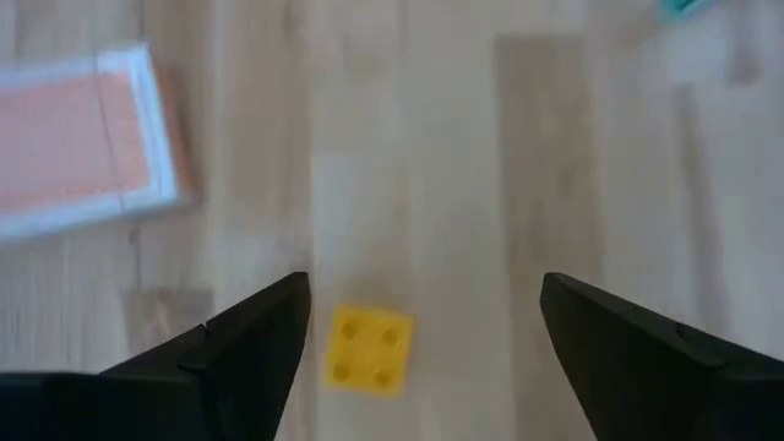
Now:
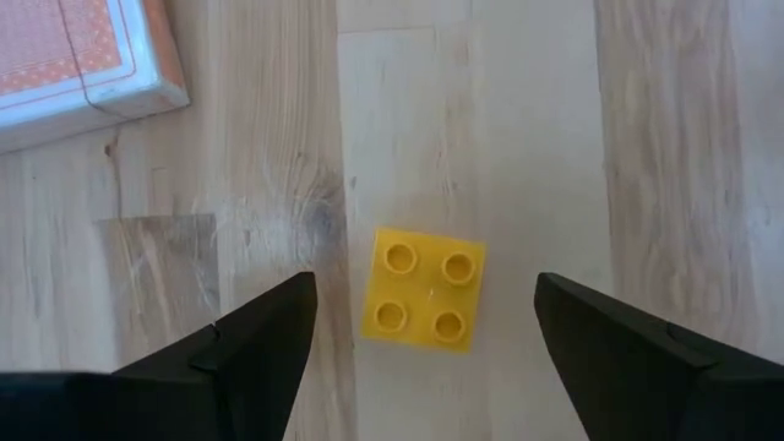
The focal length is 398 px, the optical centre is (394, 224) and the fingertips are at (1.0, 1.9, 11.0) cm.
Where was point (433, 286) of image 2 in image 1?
[373, 351]
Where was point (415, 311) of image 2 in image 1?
[361, 369]
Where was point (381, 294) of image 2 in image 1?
[336, 356]
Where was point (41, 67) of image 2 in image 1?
[91, 186]
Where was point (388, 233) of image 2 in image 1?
[344, 311]
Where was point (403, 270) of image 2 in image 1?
[353, 339]
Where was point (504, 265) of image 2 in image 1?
[429, 332]
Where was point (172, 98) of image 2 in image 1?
[184, 201]
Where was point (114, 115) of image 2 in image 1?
[140, 215]
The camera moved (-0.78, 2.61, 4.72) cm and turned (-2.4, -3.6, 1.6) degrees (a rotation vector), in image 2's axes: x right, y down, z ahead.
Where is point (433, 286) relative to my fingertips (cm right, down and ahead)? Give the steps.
Same point in image 1: (373, 351)
Lens distortion: small
With the camera's turn undone = (373, 351) rotated by (2.4, 3.6, -1.6) degrees = (401, 333)
Parallax in y = 333 − 286 = 47 px
Pixels from centre = 333 − 224 = 109 px
Depth = (focal length × move down − pixels from centre × move ahead) / parallax = (398 × 2.61 − 109 × 4.72) / 47 = (1038.78 − 514.48) / 47 = 524.3 / 47 = 11.2 cm
Right of the camera = (x − centre x) × depth / focal length = (433 − 394) × 11.2 / 398 = 1.1 cm
Down from the camera = (y − centre y) × depth / focal length = (286 − 224) × 11.2 / 398 = 1.7 cm
From the fingertips = (right, down, depth) − fingertips = (1.1, 1.7, 11.2) − (1.0, 1.9, 11.0) = (0.1, -0.2, 0.2) cm
Between the fingers? yes
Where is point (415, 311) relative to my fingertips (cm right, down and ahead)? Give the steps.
Same point in image 1: (361, 369)
Lens distortion: small
With the camera's turn undone = (361, 369) rotated by (2.4, 3.6, -1.6) degrees = (390, 350)
Parallax in y = 350 − 311 = 39 px
Pixels from centre = 350 − 224 = 126 px
Depth = (focal length × move down − pixels from centre × move ahead) / parallax = (398 × 2.61 − 126 × 4.72) / 39 = (1038.78 − 594.72) / 39 = 444.06 / 39 = 11.4 cm
Right of the camera = (x − centre x) × depth / focal length = (415 − 394) × 11.4 / 398 = 0.6 cm
Down from the camera = (y − centre y) × depth / focal length = (311 − 224) × 11.4 / 398 = 2.5 cm
From the fingertips = (right, down, depth) − fingertips = (0.6, 2.5, 11.4) − (1.0, 1.9, 11.0) = (-0.4, 0.6, 0.4) cm
Between the fingers? yes
